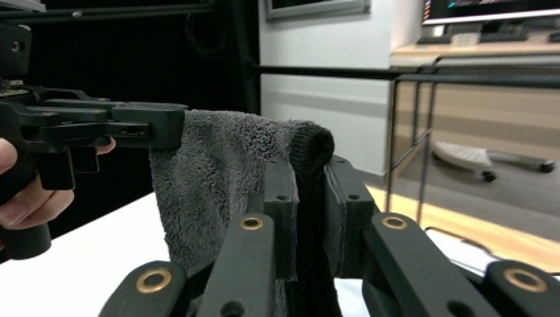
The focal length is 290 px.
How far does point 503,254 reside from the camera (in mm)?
397

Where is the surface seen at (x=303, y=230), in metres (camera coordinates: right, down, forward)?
(0.008, 0.023, 0.091)

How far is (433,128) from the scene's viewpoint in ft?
4.551

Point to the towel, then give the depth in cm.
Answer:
[218, 172], 14.6 cm

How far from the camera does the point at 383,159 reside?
5.109 feet

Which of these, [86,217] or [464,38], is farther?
[86,217]

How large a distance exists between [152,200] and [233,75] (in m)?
1.229

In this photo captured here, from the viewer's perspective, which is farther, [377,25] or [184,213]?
[377,25]

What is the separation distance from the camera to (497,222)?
1307 mm

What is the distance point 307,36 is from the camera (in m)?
1.597

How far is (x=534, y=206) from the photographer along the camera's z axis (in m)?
1.374

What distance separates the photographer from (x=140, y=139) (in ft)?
0.559

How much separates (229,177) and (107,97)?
55.00 inches

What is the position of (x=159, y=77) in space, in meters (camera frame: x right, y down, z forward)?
(-0.602, -0.405, 1.432)

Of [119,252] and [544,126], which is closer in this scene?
[119,252]

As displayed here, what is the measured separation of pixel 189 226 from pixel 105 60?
1.372 meters

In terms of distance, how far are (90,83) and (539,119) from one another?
183.8 cm

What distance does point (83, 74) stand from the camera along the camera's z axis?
3.922ft
